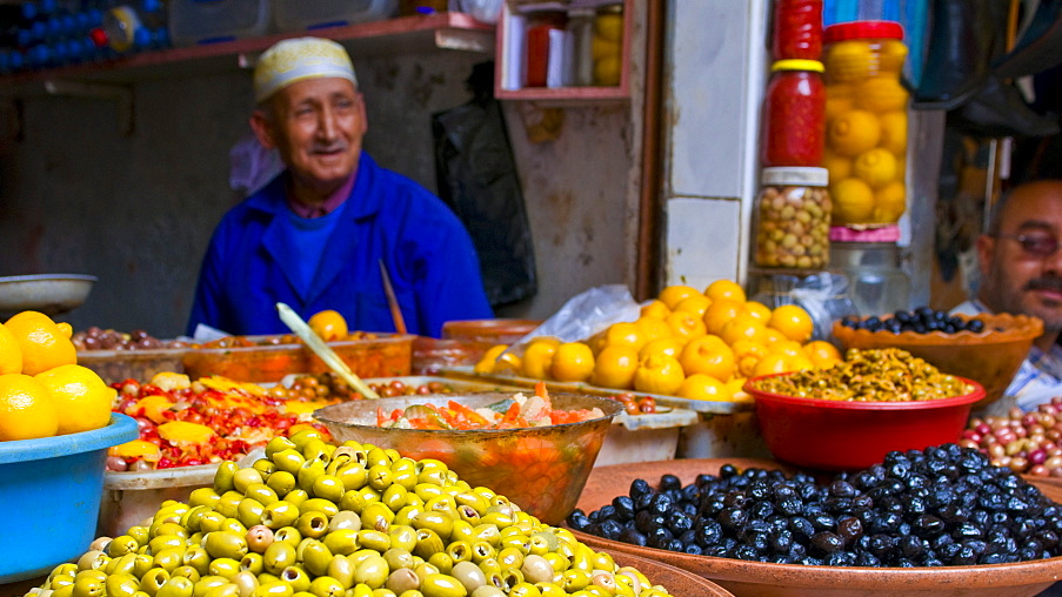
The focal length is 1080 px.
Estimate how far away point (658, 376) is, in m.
2.379
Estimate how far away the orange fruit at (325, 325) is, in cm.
274.4
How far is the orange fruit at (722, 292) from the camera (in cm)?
279.7
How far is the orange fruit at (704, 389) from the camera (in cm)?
234.8
